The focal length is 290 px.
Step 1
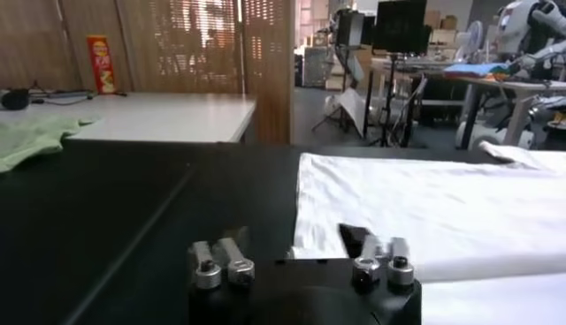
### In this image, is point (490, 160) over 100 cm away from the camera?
no

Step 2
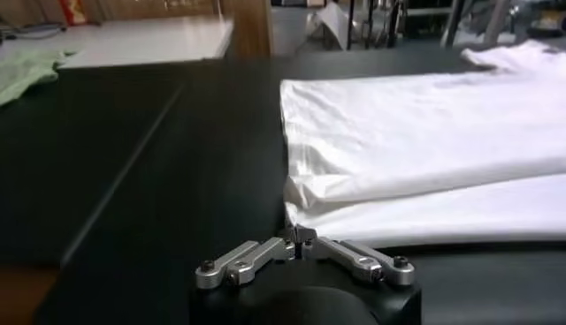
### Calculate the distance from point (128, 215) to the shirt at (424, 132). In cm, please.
33.8

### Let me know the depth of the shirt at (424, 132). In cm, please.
34.9

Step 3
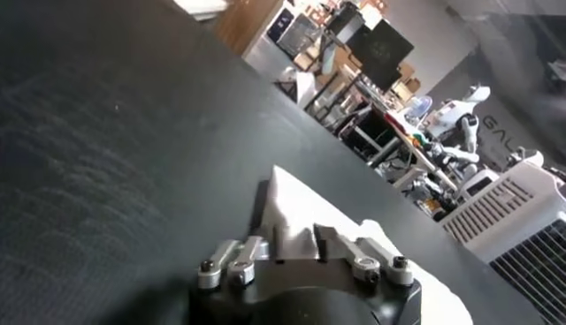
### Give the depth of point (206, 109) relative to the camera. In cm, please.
33.4

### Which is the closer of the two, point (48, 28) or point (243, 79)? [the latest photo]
point (48, 28)

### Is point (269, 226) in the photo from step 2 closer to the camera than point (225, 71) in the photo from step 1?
yes

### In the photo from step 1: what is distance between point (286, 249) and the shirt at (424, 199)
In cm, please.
21.4

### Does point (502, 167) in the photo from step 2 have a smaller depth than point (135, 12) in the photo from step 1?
yes

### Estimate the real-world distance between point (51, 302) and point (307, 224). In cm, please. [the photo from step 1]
24.3

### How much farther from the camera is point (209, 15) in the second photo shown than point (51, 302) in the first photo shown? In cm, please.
87.7

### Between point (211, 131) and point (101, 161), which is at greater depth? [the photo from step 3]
point (211, 131)

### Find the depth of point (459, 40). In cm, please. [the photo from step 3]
610.4

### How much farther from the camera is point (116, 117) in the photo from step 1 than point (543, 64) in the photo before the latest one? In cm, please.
27.4

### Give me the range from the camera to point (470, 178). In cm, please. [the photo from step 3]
203.3

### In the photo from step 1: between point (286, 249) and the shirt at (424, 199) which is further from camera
shirt at (424, 199)

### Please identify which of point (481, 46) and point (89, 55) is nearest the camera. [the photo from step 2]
point (481, 46)

